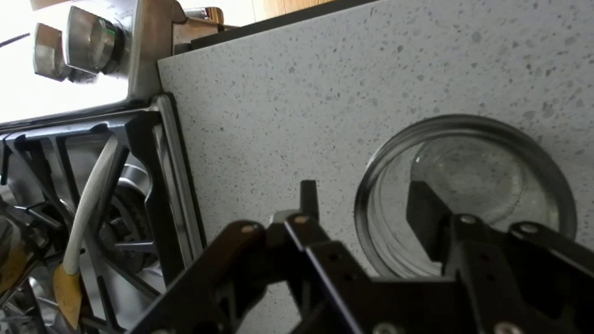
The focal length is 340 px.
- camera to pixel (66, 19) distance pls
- 30.4 centimeters
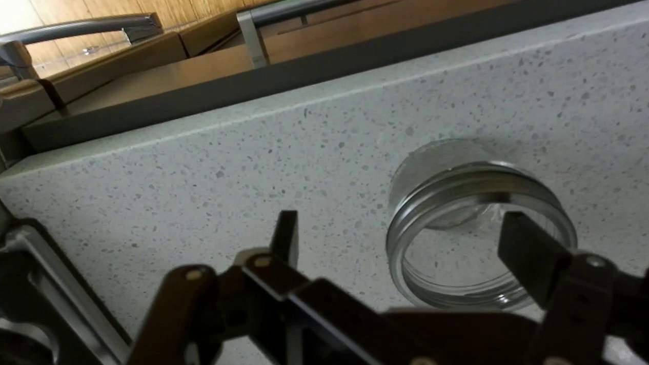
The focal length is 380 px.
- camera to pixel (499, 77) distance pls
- 21.0 centimeters
